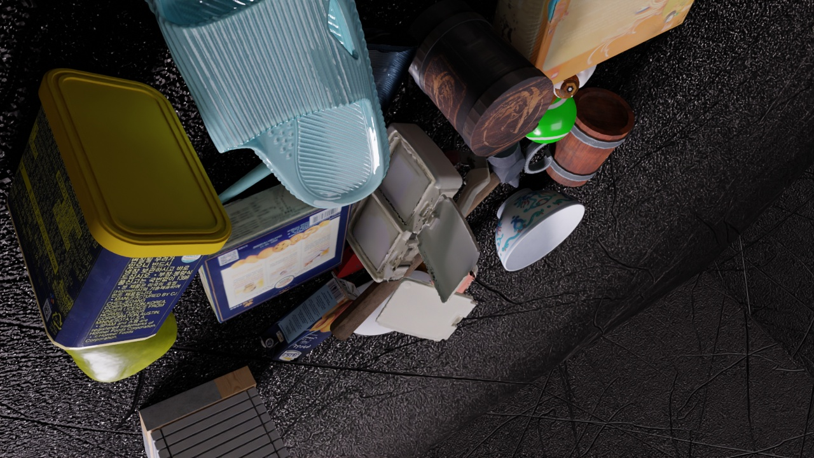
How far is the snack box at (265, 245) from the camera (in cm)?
55.4
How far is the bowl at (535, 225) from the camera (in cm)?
86.8
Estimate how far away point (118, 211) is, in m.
0.319
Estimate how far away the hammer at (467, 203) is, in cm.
72.3
